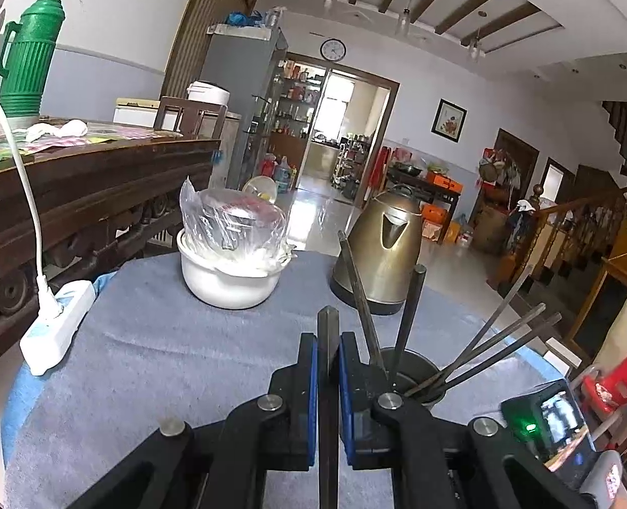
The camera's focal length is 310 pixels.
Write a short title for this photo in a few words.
Robot gripper at a home table
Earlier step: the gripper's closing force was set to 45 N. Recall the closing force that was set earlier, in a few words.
It was 45 N
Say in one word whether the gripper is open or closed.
Closed
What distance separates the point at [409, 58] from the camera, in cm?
around 376.0 centimeters
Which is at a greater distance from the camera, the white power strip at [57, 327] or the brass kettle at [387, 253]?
the brass kettle
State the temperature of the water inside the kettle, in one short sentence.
I can't tell the water's temperature from a photo.
